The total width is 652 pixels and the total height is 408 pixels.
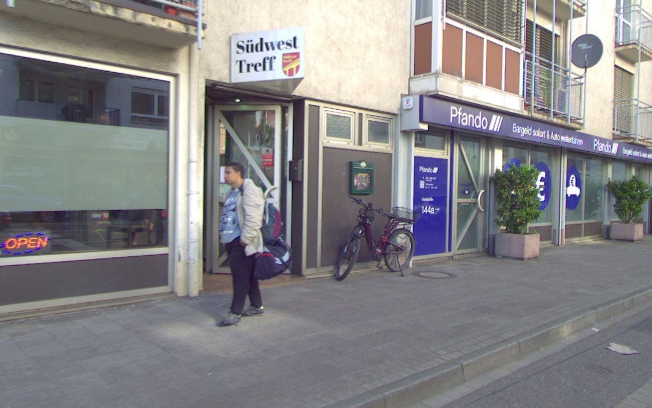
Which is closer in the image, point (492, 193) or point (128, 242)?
point (128, 242)

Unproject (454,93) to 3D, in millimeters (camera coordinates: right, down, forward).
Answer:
(2231, -1841, 9006)

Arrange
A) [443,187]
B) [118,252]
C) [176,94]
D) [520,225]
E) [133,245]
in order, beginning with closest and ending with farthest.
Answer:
[118,252]
[176,94]
[133,245]
[443,187]
[520,225]

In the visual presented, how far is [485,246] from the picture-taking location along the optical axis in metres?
11.2

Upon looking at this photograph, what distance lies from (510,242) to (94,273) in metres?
8.17

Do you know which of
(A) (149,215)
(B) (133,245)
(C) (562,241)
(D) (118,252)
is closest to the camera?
(D) (118,252)

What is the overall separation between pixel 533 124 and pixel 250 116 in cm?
630

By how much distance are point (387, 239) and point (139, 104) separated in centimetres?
445

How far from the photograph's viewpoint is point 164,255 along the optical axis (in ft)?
20.3

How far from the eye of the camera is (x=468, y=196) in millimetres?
10809

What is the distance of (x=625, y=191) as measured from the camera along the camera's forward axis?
15.5m

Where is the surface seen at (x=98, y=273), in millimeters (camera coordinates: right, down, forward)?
(-2483, 723, 5642)

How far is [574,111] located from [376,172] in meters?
6.50

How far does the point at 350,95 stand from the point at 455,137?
304 cm

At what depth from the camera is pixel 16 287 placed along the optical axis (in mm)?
5127

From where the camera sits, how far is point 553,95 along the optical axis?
11598 mm

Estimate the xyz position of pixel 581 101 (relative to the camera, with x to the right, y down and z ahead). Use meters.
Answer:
(7.00, -2.71, 14.26)

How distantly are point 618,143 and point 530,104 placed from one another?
5.55 m

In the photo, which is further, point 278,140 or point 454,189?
point 454,189

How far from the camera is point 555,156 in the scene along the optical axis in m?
14.0

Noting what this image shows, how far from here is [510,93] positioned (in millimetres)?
10289

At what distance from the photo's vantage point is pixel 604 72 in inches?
606

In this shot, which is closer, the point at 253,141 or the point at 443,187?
the point at 253,141
